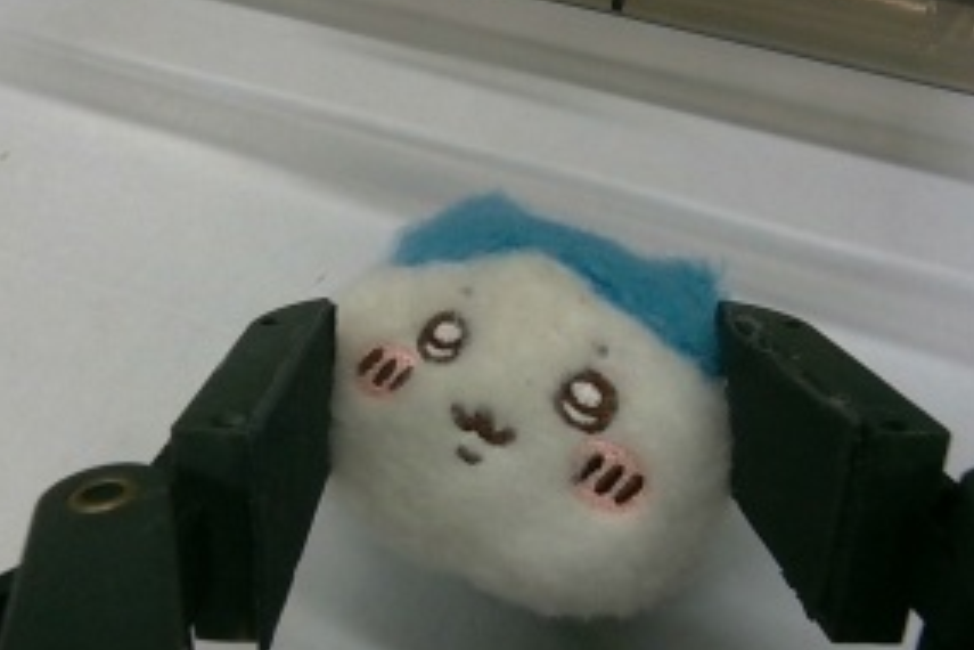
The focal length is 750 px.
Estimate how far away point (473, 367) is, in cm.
8.4
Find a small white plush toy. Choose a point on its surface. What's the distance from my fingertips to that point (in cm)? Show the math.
Where the fingertips would meet: pixel (518, 350), depth ≈ 11.2 cm
Small white plush toy: pixel (528, 415), depth ≈ 8.2 cm
Ahead = object depth - fingertip depth = 8.2 - 11.2 = -3.0 cm
Right of the fingertips ≈ -0.1 cm
Down from the fingertips ≈ 0.5 cm
Distance = √(ahead² + right² + down²) = √((-3.0)² + (-0.1)² + 0.5²) = 3.0 cm
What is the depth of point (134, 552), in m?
0.056
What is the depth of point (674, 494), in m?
0.080
